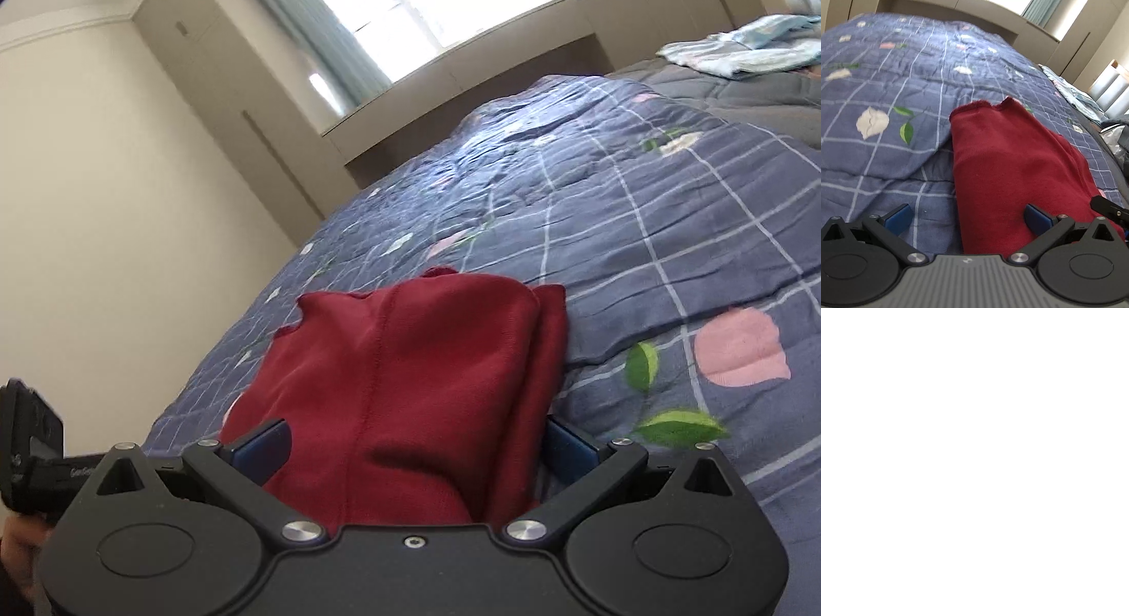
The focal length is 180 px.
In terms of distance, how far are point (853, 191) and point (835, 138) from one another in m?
0.071

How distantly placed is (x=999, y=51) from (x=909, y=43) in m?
0.465

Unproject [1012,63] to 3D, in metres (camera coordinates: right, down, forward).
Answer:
(0.157, -0.376, 0.646)

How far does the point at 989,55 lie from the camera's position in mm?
578

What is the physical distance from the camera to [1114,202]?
12.15 inches

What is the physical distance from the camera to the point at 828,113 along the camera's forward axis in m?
0.163

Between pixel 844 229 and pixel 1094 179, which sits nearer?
pixel 844 229

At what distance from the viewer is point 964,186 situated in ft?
0.504

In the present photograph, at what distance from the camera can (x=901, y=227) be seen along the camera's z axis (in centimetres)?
11.1

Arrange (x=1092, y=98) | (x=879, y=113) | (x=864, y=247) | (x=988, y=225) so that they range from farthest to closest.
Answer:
1. (x=1092, y=98)
2. (x=879, y=113)
3. (x=988, y=225)
4. (x=864, y=247)

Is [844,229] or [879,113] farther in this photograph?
[879,113]

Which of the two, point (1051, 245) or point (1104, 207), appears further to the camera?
point (1104, 207)

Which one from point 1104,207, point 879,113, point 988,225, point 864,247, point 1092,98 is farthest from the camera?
point 1092,98

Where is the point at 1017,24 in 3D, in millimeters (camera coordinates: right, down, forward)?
(427, -1291, 1364)

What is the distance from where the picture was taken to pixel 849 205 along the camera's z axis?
0.121 metres

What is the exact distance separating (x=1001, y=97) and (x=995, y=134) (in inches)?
7.63

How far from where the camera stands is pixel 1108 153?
2.112ft

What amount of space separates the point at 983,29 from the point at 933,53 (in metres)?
1.452

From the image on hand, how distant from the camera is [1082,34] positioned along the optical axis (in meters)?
1.394

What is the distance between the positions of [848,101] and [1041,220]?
0.863ft

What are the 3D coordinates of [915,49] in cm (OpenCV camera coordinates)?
(-16.0, -29.0, 40.0)

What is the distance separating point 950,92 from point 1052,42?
1888 millimetres

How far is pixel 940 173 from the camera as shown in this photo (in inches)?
7.49
